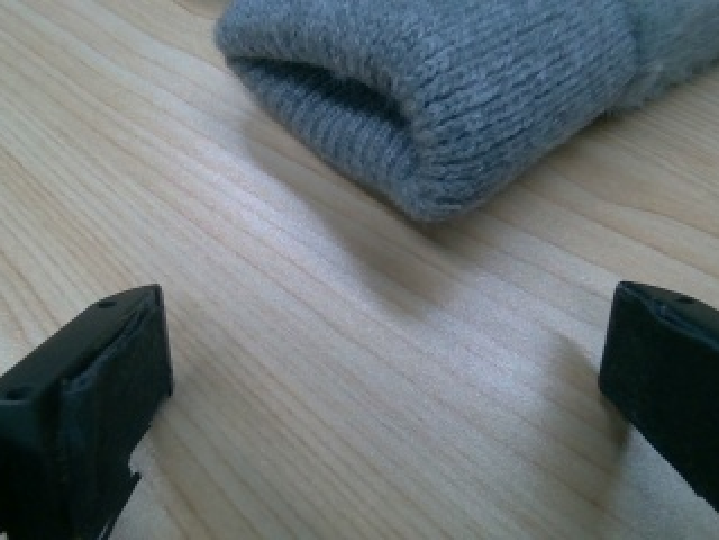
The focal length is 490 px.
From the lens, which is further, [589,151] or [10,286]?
[589,151]

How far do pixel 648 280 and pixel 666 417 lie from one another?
49 mm

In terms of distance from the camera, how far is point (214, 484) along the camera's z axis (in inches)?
3.53

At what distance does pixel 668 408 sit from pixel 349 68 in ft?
0.24

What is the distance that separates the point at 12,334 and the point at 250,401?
5.4 cm

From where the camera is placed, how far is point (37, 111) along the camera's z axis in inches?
5.16

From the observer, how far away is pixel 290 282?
110 millimetres

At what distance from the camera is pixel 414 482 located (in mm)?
92

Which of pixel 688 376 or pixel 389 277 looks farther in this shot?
pixel 389 277

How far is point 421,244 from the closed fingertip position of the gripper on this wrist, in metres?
0.02

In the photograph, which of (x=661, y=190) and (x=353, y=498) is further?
(x=661, y=190)

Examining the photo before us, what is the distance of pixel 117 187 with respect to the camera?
0.12m

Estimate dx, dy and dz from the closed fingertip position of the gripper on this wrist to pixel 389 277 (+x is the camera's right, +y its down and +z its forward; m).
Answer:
(0.002, -0.005, -0.001)

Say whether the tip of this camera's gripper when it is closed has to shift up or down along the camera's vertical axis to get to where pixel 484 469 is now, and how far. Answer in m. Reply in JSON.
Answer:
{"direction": "down", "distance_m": 0.032}

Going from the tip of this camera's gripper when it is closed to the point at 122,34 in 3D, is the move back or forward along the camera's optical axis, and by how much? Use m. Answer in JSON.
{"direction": "forward", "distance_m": 0.034}

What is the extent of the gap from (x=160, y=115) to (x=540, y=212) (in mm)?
103

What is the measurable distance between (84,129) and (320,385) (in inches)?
3.74

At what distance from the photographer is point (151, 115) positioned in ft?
0.43

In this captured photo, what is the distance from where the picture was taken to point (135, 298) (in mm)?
77

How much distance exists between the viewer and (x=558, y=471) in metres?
0.10

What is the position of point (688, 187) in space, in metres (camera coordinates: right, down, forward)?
(0.084, -0.021, 0.127)

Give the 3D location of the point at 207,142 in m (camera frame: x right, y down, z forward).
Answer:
(-0.040, -0.034, 0.128)

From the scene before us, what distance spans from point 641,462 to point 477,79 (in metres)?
0.08

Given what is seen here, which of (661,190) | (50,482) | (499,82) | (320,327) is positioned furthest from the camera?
(661,190)

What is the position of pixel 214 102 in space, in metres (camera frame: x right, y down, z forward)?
(-0.040, -0.047, 0.134)

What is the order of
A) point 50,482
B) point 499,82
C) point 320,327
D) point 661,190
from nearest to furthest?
point 50,482, point 499,82, point 320,327, point 661,190

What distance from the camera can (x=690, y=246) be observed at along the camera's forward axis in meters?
0.12
